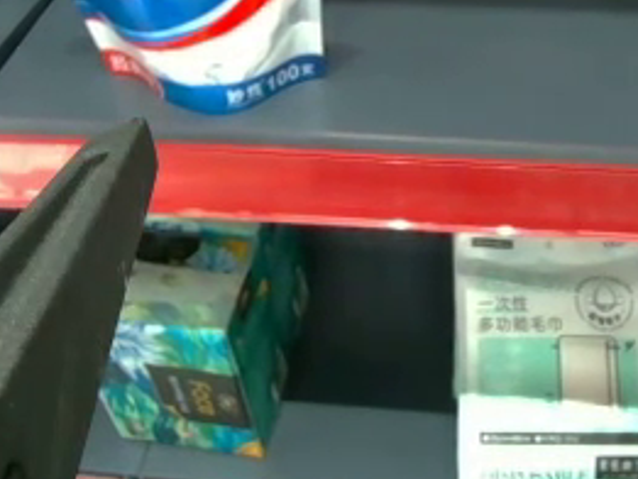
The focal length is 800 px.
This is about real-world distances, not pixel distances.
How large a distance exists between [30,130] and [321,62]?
152 mm

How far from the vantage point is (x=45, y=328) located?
0.10m

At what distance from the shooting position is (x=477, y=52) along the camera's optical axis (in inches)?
17.78

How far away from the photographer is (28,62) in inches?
18.16

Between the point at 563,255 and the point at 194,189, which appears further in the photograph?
the point at 563,255

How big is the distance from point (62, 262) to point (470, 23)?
41.0 centimetres

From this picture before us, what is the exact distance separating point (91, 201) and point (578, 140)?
0.32m

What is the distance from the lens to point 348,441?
0.71 metres

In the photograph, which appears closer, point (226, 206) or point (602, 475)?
point (226, 206)

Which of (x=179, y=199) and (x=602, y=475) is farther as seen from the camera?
(x=602, y=475)

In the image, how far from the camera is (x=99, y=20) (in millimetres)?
421

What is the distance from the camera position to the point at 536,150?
15.27 inches

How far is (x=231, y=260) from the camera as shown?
0.62 meters

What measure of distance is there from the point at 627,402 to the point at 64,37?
19.70 inches

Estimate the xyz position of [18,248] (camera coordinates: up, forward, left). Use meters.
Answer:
(-0.001, 0.106, 0.037)

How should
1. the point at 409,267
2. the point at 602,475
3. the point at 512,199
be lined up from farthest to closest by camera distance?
the point at 409,267 → the point at 602,475 → the point at 512,199

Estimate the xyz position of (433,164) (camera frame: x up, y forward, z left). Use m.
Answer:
(0.037, 0.393, -0.056)

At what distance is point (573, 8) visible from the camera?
478 millimetres

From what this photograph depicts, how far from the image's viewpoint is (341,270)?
2.749ft

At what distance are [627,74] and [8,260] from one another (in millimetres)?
396

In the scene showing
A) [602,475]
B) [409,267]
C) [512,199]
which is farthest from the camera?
[409,267]

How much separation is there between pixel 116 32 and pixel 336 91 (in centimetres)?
11.6

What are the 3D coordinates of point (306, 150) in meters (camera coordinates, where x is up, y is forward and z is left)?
(0.044, 0.403, 0.006)
